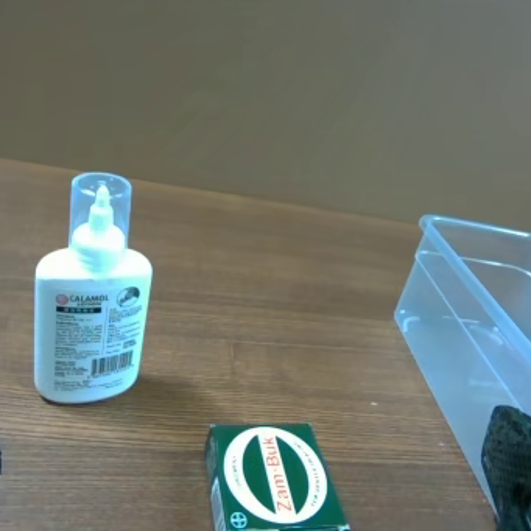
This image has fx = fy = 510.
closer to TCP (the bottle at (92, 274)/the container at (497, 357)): the bottle
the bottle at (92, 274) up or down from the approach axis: down
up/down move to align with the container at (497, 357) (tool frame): down 129 mm
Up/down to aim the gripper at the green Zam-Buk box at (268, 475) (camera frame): down
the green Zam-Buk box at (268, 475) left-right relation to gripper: right
